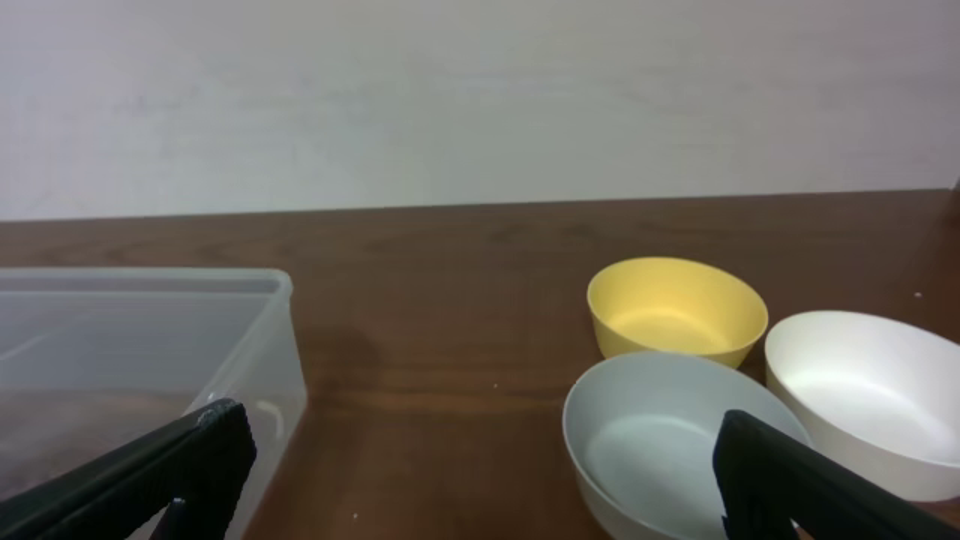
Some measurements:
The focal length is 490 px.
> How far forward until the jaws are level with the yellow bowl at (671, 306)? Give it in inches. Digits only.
11.1
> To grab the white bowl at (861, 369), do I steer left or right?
right
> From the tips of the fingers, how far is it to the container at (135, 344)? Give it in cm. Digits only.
32.8
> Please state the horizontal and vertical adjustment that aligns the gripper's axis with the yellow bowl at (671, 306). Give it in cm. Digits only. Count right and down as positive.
[+16.0, +12.5]
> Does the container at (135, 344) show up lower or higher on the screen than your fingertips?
higher
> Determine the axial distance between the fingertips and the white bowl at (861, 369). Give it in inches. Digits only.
7.5
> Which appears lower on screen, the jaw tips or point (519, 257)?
the jaw tips
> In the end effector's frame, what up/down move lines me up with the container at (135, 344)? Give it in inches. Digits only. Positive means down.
+4.4
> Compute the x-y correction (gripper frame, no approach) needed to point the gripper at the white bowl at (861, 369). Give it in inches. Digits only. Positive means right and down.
[+10.0, +4.8]
